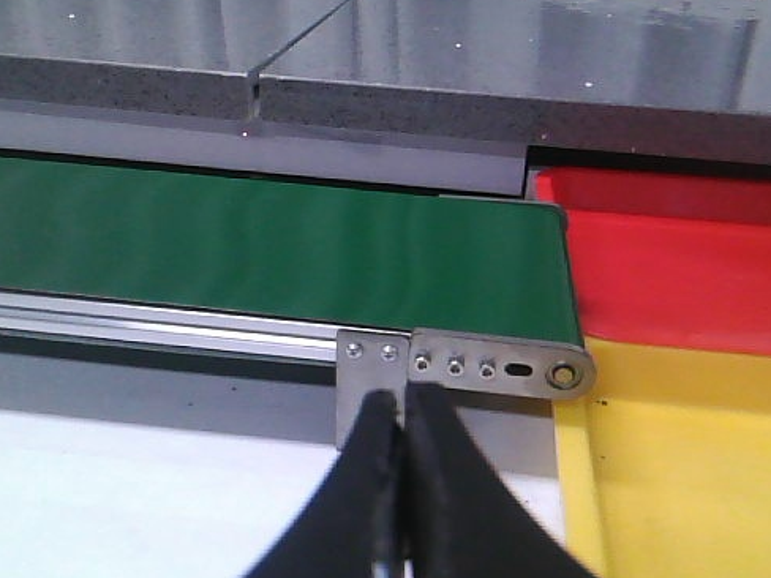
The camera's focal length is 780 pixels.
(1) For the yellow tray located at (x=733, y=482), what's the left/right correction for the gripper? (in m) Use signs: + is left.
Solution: -0.150
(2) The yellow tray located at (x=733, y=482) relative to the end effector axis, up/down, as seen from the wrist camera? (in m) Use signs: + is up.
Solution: -0.161
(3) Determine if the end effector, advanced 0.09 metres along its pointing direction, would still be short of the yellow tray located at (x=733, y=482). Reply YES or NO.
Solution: YES
